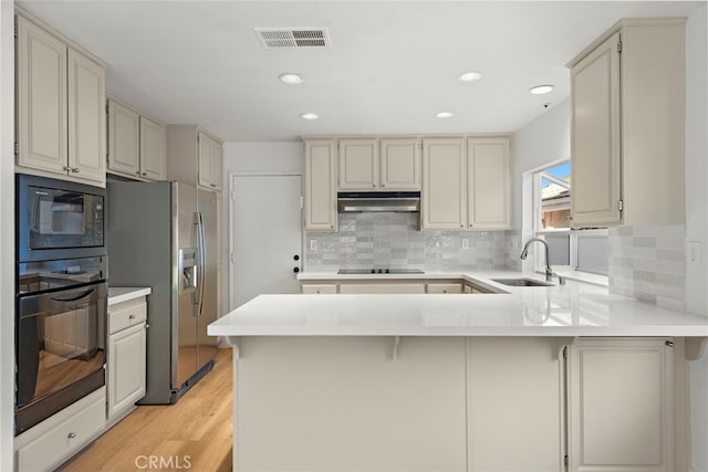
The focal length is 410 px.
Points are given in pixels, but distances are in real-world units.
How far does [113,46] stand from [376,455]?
8.27 ft

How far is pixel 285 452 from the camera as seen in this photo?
1861 mm

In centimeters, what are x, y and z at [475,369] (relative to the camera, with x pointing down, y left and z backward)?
(61, -55, -187)

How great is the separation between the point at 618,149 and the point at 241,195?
369cm

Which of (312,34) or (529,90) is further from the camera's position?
(529,90)

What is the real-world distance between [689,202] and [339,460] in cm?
201

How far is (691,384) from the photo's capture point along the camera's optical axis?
183cm

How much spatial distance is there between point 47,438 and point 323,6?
2.47m

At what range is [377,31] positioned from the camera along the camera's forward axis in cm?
211

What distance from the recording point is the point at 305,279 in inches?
161

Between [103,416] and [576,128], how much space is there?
3.28 meters

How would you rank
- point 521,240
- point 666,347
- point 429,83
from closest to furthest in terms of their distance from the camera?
point 666,347, point 429,83, point 521,240

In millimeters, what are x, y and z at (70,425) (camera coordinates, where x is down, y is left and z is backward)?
(1013, 1519, -2207)

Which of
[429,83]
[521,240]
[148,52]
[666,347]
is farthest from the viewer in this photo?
[521,240]

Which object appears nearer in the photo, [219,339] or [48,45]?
[48,45]

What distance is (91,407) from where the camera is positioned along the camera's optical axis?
239 cm

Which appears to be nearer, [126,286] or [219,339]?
[126,286]

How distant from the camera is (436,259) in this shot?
461 centimetres

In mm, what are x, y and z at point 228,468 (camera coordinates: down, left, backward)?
(1267, 685, -2248)

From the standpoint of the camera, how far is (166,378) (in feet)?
10.2

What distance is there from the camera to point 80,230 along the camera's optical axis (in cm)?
230

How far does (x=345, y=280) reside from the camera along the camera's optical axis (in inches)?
160

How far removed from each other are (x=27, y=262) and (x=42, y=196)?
33cm
